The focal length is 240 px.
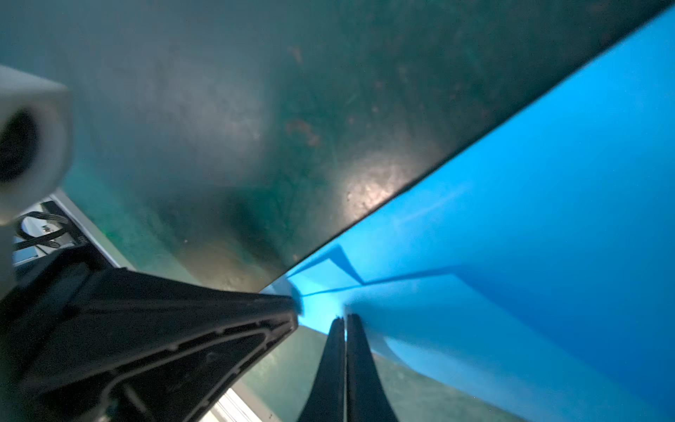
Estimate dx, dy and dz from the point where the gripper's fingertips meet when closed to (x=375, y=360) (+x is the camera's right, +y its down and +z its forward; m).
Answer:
(0.017, 0.016, 0.007)

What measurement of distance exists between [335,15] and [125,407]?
0.135 metres

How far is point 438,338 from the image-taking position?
0.082m

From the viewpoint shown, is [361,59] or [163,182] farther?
[163,182]

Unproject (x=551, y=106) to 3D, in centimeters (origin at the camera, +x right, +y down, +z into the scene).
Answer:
(4.7, -1.8, 5.2)

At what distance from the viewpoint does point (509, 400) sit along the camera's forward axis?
78 mm

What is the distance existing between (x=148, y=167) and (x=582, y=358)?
0.214 meters

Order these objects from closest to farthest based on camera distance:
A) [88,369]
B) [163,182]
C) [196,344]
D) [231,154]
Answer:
[88,369]
[196,344]
[231,154]
[163,182]

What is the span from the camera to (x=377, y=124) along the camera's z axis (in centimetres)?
7.2

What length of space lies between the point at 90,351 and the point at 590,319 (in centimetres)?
13.2

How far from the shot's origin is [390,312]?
3.46 inches

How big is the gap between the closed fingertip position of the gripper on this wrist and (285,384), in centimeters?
9.3

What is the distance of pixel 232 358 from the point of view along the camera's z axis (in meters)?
0.097

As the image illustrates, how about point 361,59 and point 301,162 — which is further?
point 301,162

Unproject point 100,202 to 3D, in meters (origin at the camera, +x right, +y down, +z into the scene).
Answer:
(-0.216, 0.005, 0.213)

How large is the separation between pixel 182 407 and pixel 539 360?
0.122m

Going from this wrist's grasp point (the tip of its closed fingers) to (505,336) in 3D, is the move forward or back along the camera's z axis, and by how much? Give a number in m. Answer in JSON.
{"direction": "back", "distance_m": 0.023}

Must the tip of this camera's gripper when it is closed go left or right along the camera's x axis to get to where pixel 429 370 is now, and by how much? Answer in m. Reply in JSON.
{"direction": "right", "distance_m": 0.035}

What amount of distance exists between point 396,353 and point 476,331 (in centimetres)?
3.4

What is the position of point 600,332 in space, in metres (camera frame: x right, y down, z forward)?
(0.067, 0.033, 0.061)

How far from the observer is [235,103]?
0.318 ft

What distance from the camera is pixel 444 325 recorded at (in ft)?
0.259

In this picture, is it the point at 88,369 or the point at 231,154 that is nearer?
the point at 88,369

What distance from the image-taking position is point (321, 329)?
11.4cm

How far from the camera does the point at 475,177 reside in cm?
6.2

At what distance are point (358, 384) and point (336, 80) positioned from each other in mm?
81

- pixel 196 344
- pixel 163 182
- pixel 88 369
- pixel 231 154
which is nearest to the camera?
pixel 88 369
